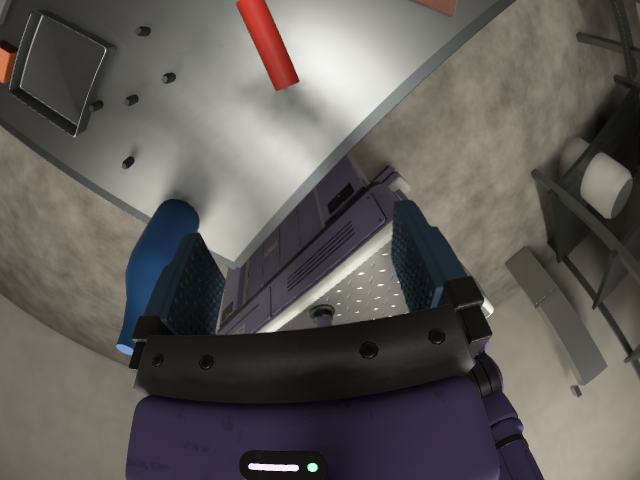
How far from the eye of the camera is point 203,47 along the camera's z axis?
267 mm

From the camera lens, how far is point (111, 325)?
2.007 meters

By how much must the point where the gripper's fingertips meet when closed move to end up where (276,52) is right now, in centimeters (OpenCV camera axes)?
(-4.4, -23.8, 13.4)

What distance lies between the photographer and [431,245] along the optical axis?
0.297 feet

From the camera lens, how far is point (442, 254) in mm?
86

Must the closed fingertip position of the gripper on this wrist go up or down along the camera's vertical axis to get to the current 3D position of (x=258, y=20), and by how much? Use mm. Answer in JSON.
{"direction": "up", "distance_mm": 271}

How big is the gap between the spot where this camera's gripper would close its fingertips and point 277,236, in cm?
65.6

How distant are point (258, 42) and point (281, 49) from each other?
0.103 ft

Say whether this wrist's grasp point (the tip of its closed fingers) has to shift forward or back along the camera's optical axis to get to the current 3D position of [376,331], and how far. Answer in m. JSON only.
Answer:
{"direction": "back", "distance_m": 0.068}

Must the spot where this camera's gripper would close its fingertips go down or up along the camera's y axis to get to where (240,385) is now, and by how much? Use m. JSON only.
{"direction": "down", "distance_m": 0.033}

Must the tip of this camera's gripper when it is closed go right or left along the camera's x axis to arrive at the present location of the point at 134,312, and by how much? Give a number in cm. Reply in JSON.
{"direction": "left", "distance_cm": 22.0}

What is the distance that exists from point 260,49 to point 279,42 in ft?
0.084

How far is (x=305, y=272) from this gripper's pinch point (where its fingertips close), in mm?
389

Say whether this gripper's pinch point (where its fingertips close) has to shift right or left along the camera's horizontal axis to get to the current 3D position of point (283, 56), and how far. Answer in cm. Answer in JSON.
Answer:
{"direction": "left", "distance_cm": 3.6}

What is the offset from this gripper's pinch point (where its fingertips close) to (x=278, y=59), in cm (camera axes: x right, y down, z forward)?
(-4.2, -23.0, 14.0)

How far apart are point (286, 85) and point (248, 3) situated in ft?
0.413

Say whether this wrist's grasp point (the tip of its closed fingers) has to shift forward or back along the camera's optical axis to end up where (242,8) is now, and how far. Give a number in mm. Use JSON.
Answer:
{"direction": "forward", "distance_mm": 91}

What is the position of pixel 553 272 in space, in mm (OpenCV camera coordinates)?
(2805, 390, 2226)

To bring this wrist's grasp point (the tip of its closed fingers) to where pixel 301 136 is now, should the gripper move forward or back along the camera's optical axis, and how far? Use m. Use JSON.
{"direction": "forward", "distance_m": 0.248}

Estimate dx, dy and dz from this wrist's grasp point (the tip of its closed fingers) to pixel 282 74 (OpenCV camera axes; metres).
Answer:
(-0.038, -0.214, 0.154)
